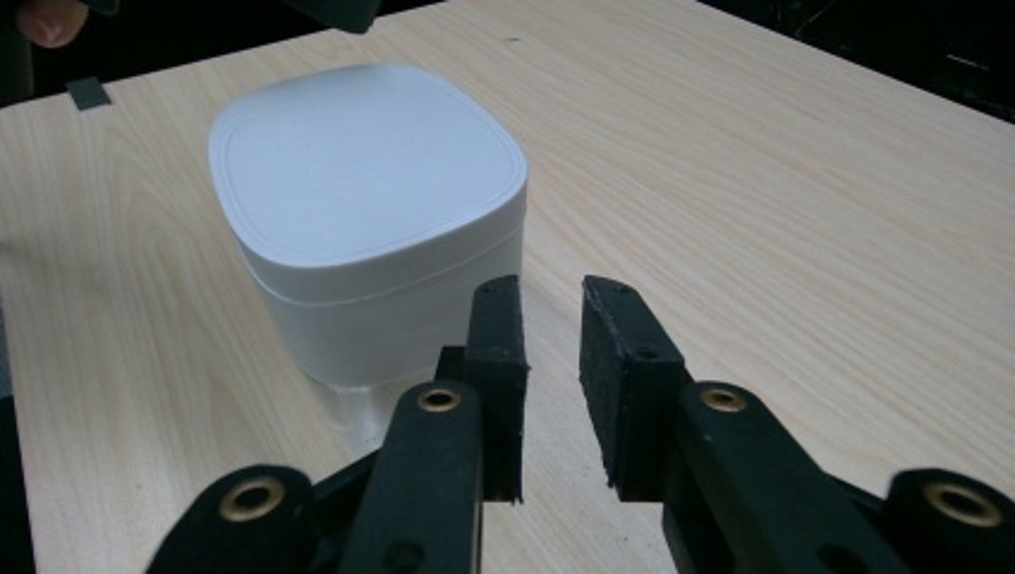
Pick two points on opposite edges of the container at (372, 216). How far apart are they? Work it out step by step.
Physical size ≈ 7.1 cm
Opposite edges: (263, 292), (528, 164)
Size in pixels = √((528 − 263)² + (292 − 164)²) = 294 px
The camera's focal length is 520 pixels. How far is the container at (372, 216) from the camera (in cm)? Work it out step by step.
Distance = focal length × physical size ÷ size in pixels = 520 × 7.1 ÷ 294 = 12.6 cm
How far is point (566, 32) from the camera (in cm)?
46.6
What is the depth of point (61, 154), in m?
0.327
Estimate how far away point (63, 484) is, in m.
0.189
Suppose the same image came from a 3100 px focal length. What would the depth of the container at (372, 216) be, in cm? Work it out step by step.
Distance = focal length × physical size ÷ size in pixels = 3100 × 7.1 ÷ 294 = 74.9 cm
